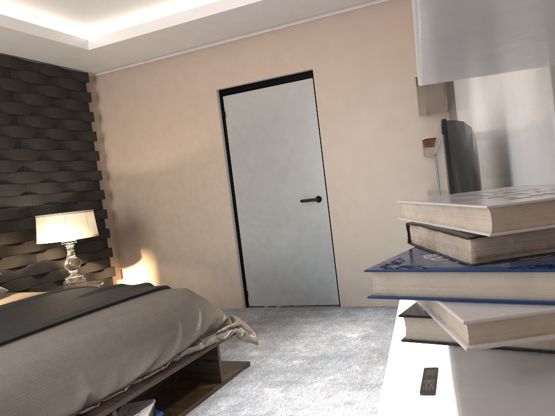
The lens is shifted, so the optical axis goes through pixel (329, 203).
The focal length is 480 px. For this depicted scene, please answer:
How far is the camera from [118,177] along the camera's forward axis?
16.4 ft

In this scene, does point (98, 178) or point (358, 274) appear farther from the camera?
point (98, 178)

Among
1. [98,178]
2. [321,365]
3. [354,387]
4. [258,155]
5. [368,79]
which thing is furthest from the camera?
[98,178]

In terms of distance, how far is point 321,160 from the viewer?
13.8ft

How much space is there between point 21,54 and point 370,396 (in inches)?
158

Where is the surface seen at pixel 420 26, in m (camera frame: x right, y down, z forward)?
(0.08, -0.16, 0.42)

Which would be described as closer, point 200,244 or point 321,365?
point 321,365

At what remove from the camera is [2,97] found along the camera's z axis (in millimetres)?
3994

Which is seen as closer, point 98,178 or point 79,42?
point 79,42

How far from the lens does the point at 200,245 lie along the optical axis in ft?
15.4

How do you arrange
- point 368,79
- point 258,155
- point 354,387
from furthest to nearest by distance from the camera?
1. point 258,155
2. point 368,79
3. point 354,387

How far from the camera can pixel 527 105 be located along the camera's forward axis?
845 mm

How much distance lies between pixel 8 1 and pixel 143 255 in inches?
100

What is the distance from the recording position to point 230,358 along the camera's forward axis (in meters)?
3.20

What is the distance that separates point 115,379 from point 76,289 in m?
1.02

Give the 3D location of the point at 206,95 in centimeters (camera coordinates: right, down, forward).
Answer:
(-118, -102, 454)

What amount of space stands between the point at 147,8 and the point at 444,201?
4.12 m

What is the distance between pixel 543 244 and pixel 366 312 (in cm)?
365

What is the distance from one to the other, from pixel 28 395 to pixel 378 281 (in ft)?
6.09

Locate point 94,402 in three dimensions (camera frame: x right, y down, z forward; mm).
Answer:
(-987, 834, 1993)

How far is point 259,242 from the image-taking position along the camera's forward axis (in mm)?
4514

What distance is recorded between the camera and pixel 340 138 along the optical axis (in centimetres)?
408

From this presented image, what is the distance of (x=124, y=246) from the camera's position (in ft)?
16.6
